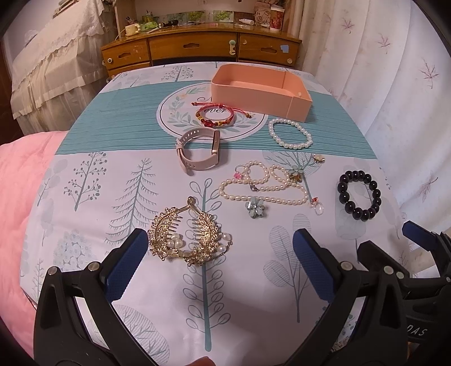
In the camera's frame, with x right, y down, z forward, what is the (x, y, z) position of the wooden dresser in cm? -> (-4.8, -72.9, 70.9)
Estimate the offset from the camera to the pink-strapped watch in cm, expressed along x right, y down, z forward. -> (-1.3, -2.0, 20.8)
